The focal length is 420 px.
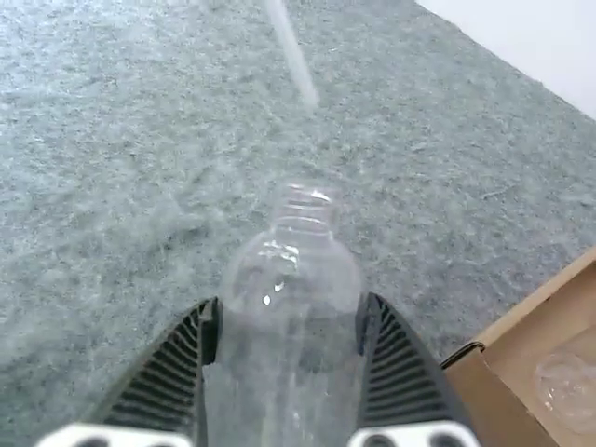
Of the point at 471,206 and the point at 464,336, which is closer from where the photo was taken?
the point at 464,336

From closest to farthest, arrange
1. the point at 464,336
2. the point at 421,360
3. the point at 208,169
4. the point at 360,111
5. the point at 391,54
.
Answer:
the point at 421,360
the point at 464,336
the point at 208,169
the point at 360,111
the point at 391,54

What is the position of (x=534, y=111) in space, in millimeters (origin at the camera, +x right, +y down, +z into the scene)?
(199, -99, 370)

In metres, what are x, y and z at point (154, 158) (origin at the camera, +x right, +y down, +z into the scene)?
(-0.093, -0.040, 0.256)

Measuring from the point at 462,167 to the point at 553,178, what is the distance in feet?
0.244

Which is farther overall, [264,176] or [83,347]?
[264,176]

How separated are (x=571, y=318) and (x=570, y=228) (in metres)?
0.076

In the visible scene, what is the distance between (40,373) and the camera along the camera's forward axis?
0.574 ft

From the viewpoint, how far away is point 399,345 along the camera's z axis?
10.6 centimetres

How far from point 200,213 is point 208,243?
21 mm

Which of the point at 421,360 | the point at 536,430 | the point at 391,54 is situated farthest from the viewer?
the point at 391,54

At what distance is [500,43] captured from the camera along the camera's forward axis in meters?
0.414

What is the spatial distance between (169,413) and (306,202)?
0.183m

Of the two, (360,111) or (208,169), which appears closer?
(208,169)

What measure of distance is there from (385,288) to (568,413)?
4.15 inches

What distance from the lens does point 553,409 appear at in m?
0.205

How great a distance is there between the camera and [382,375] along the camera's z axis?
98 millimetres

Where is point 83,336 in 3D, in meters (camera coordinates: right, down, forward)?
(-0.099, 0.050, 0.187)

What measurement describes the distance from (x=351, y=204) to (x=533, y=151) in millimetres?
173

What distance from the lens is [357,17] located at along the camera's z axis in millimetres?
413

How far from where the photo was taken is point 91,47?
31.1 centimetres

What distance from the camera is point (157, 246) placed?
0.724ft

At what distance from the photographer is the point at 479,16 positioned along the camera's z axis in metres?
0.418
